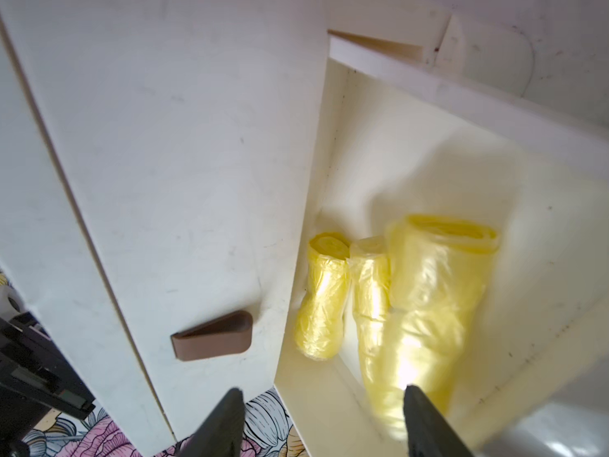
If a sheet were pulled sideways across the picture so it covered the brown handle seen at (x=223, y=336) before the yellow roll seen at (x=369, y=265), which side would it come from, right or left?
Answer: left
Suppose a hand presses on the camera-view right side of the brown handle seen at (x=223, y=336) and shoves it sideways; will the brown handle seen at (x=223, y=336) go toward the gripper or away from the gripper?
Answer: away from the gripper
